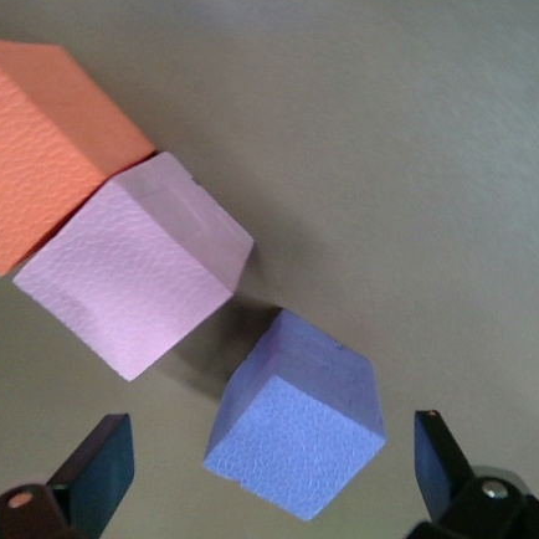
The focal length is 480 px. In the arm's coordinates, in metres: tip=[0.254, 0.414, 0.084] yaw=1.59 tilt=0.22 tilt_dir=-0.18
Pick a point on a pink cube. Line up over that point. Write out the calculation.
Pink cube: pixel (135, 272)
Going straight down, the gripper lands at: (283, 352)
Error right in the picture: about -0.051 m
Error up in the picture: about 0.043 m
Picture right, in the arm's axes = (cos(yaw), sin(yaw)) = (cos(1.59), sin(1.59)) = (-0.019, 1.000)
Picture up, in the arm's axes = (-sin(yaw), cos(yaw)) = (-1.000, -0.019)
Move = error right * picture right + error up * picture up = -0.051 * (-0.019, 1.000) + 0.043 * (-1.000, -0.019) = (-0.042, -0.052) m
Goal = tip + move = (0.254, 0.414) + (-0.042, -0.052) = (0.212, 0.362) m
Length of the move = sqrt((-0.042)^2 + (-0.052)^2) = 0.067 m
Lined up before the move (within 0.02 m)? 0.067 >= 0.02, so no
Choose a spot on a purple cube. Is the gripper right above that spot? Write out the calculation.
Purple cube: pixel (297, 421)
Going straight down, the gripper lands at: (283, 352)
Error right in the picture: about 0.007 m
Error up in the picture: about -0.025 m
Picture right, in the arm's axes = (cos(yaw), sin(yaw)) = (cos(1.59), sin(1.59)) = (-0.019, 1.000)
Picture up, in the arm's axes = (-sin(yaw), cos(yaw)) = (-1.000, -0.019)
Move = error right * picture right + error up * picture up = 0.007 * (-0.019, 1.000) + (-0.025) * (-1.000, -0.019) = (0.025, 0.007) m
Goal = tip + move = (0.254, 0.414) + (0.025, 0.007) = (0.279, 0.421) m
Length of the move = sqrt(0.025^2 + 0.007^2) = 0.026 m
Lined up (within 0.02 m)? 0.026 >= 0.02, so no
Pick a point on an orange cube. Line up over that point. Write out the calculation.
Orange cube: pixel (11, 148)
Going straight down, the gripper lands at: (283, 352)
Error right in the picture: about -0.088 m
Error up in the picture: about 0.089 m
Picture right, in the arm's axes = (cos(yaw), sin(yaw)) = (cos(1.59), sin(1.59)) = (-0.019, 1.000)
Picture up, in the arm's axes = (-sin(yaw), cos(yaw)) = (-1.000, -0.019)
Move = error right * picture right + error up * picture up = -0.088 * (-0.019, 1.000) + 0.089 * (-1.000, -0.019) = (-0.087, -0.090) m
Goal = tip + move = (0.254, 0.414) + (-0.087, -0.090) = (0.167, 0.324) m
Length of the move = sqrt((-0.087)^2 + (-0.090)^2) = 0.125 m
Lined up before the move (within 0.02 m)? 0.125 >= 0.02, so no
